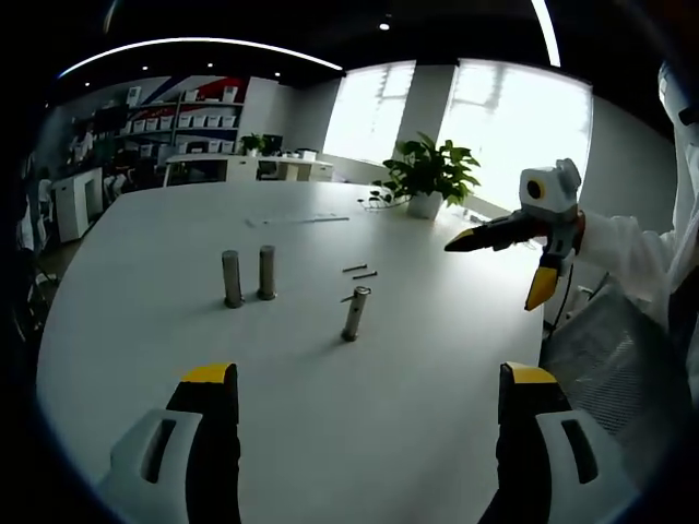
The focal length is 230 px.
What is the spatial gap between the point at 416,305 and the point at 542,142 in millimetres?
2565

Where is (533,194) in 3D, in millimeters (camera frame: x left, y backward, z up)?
(-205, -215, 86)

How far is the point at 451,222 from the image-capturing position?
1047mm

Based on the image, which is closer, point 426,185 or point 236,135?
point 426,185

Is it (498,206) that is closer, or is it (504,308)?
(504,308)

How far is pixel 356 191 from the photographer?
3.789ft

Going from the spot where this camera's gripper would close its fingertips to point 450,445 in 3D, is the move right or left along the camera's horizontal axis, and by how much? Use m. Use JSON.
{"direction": "right", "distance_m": 0.071}

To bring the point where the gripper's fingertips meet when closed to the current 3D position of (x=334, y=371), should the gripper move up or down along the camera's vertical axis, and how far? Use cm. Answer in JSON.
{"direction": "down", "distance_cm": 4.2}

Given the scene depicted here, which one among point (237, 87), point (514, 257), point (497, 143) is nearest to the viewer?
point (514, 257)

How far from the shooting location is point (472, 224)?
47.12 inches

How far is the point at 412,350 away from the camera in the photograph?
248 mm

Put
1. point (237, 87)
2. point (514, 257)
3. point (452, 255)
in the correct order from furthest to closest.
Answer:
point (237, 87) > point (514, 257) > point (452, 255)

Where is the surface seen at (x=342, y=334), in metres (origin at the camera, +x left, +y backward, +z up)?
(0.025, -0.249, -0.077)

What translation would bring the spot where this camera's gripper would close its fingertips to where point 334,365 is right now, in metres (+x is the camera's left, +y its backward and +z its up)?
(0.032, -0.093, -0.038)

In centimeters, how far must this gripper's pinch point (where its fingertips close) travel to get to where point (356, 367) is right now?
10.6

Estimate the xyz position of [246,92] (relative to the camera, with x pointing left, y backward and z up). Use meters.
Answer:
(2.654, -3.566, 3.906)

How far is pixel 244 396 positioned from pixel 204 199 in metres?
0.665

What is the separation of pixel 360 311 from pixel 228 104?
18.260 feet

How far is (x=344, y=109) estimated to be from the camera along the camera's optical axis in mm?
3530

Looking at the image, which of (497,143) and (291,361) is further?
(497,143)

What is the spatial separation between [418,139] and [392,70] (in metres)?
1.491

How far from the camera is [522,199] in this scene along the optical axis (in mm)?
238

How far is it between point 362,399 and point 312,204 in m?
0.659

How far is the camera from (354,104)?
3349 millimetres

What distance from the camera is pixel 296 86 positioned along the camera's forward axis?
4.225 metres

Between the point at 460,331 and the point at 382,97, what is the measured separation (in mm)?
3804

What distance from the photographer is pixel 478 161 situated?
2.182 metres
